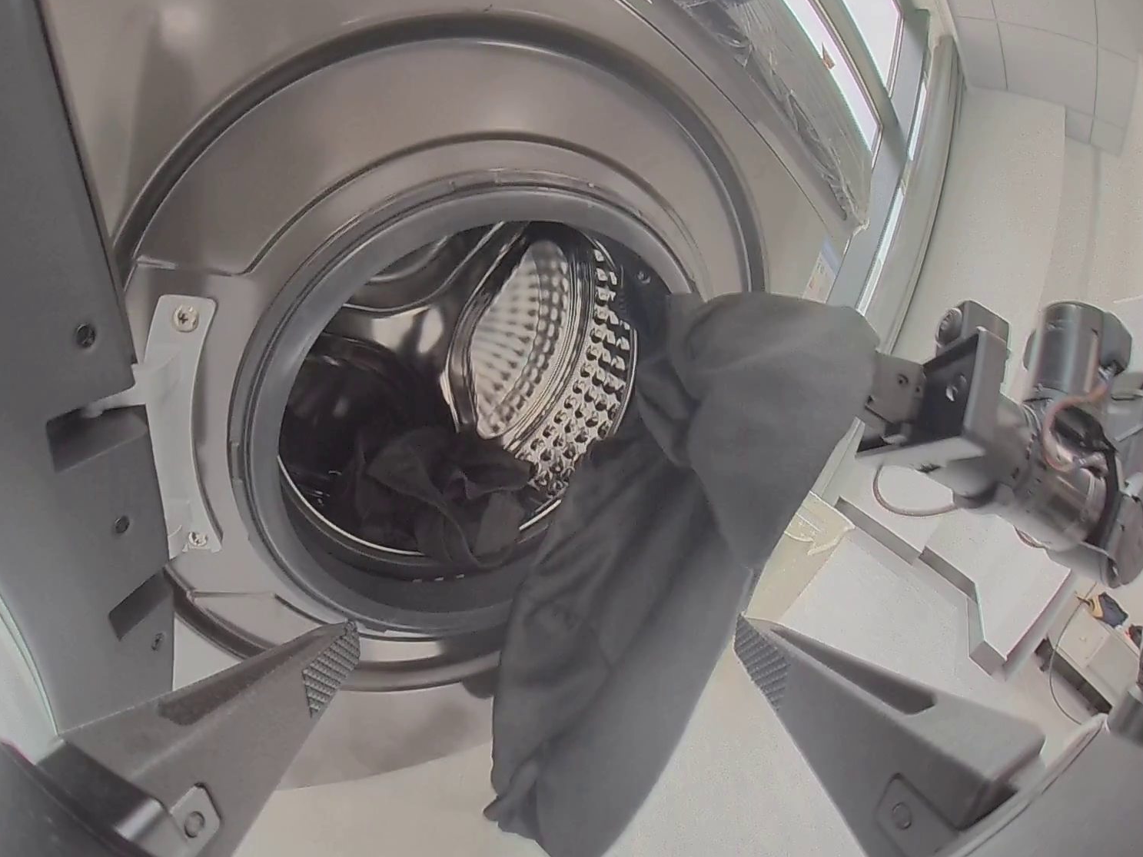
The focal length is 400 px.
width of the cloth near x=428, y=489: 17.7 cm
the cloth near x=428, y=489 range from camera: 34.9 cm
